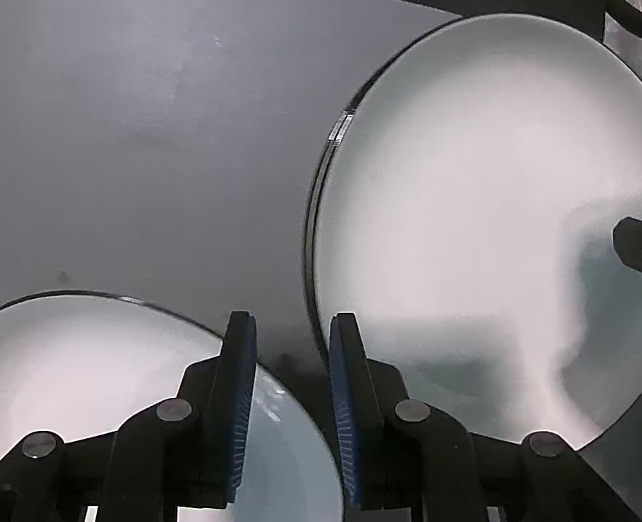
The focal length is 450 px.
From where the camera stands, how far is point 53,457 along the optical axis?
67 mm

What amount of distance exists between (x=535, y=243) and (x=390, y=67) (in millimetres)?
95

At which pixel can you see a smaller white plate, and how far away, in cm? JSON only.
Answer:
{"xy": [102, 410], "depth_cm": 16.2}

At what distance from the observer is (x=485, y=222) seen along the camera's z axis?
0.167m

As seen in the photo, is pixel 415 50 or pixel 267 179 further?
pixel 267 179

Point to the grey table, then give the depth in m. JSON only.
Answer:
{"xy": [72, 154], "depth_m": 0.156}

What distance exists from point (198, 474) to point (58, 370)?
0.113 m

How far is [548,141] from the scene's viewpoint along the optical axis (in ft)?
0.521

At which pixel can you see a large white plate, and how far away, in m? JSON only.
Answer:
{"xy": [496, 229], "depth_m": 0.168}

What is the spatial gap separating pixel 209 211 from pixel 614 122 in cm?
16.8

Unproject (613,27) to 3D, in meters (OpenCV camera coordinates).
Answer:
(0.488, -0.357, 0.539)

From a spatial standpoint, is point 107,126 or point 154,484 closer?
point 154,484

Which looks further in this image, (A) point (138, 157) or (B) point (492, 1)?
(B) point (492, 1)

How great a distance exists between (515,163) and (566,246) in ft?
0.143

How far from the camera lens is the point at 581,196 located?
0.166 meters

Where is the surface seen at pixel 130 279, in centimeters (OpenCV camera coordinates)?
(-7.4, 0.9, 16.4)

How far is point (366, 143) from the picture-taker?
5.57 inches

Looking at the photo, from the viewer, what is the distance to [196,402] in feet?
0.297

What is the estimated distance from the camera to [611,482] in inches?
7.99

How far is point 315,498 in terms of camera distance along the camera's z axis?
0.155 m
